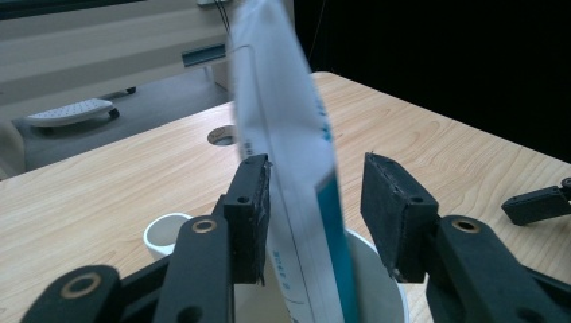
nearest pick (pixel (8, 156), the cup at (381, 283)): the cup at (381, 283)
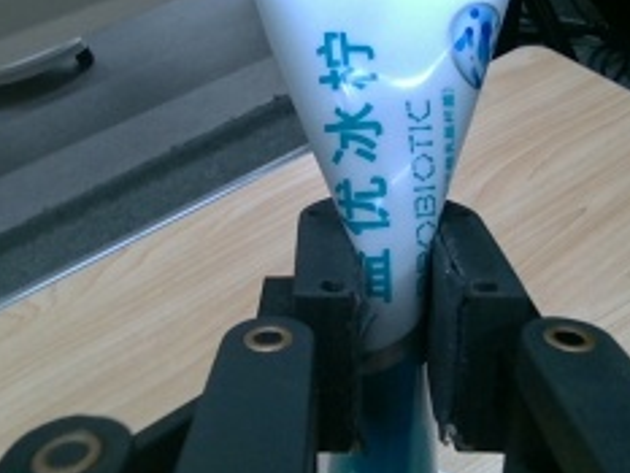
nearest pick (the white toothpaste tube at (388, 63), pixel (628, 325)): the white toothpaste tube at (388, 63)
